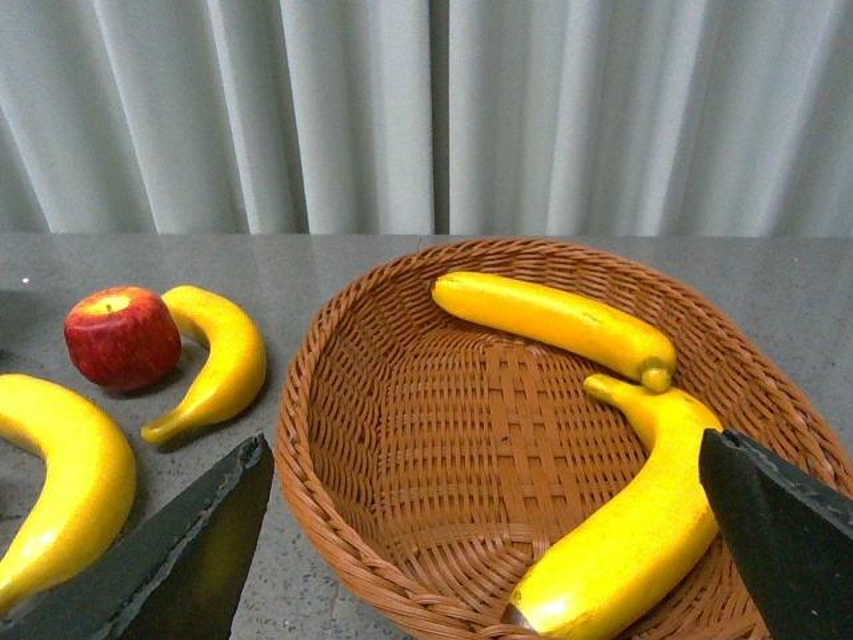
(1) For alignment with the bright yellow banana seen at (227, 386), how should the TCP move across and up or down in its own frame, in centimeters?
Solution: left: 13.7 centimeters / down: 13.4 centimeters
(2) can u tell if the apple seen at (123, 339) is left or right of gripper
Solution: left
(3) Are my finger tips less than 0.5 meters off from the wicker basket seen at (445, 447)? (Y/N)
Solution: Y
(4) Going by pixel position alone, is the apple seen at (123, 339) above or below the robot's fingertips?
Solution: above
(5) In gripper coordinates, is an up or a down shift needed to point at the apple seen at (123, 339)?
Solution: down
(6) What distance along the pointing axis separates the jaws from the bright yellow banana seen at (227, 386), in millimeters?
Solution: 199 millimeters
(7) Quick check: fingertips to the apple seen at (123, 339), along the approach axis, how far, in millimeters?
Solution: 221 millimeters
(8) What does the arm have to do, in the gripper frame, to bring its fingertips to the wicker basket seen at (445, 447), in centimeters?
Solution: right: 0.2 centimeters / down: 14.9 centimeters / forward: 16.0 centimeters
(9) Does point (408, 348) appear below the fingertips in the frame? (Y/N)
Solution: N
